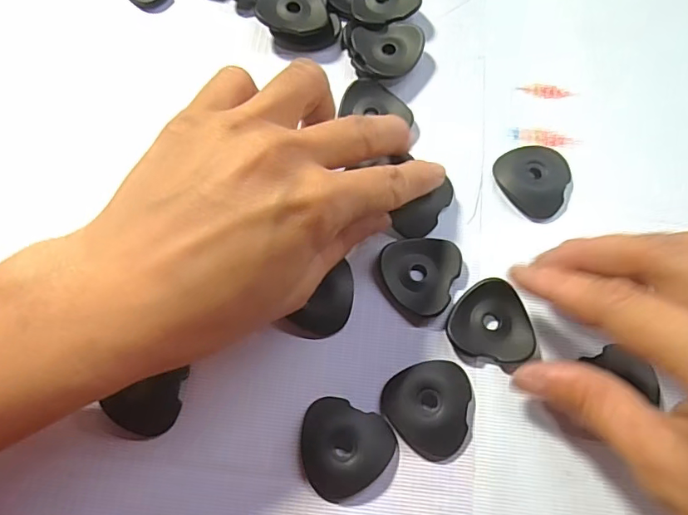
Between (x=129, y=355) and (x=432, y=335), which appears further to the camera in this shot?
(x=432, y=335)

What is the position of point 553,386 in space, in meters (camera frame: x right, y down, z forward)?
(0.076, 0.047, 0.181)

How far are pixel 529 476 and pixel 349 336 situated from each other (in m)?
0.088

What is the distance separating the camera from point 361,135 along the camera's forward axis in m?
0.183

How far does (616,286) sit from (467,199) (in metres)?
0.083

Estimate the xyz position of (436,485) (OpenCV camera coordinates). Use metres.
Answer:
(0.036, 0.087, 0.192)

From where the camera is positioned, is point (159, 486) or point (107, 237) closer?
point (107, 237)

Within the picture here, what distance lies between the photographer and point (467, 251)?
22.5cm

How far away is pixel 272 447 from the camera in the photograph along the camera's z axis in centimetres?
19.4

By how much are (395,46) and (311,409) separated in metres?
0.179

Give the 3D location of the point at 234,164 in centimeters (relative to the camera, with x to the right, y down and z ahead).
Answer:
(-3.3, -2.8, 15.2)

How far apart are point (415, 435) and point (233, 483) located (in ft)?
0.235

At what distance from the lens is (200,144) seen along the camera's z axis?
158mm

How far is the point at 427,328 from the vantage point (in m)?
0.212

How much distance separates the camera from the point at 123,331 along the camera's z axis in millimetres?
140

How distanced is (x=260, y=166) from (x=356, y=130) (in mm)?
46

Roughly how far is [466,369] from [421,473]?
4.4cm

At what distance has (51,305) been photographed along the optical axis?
0.138m

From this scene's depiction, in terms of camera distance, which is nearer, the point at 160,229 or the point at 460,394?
the point at 160,229

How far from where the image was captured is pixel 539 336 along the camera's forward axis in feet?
0.700

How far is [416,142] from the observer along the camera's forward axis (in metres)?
0.242
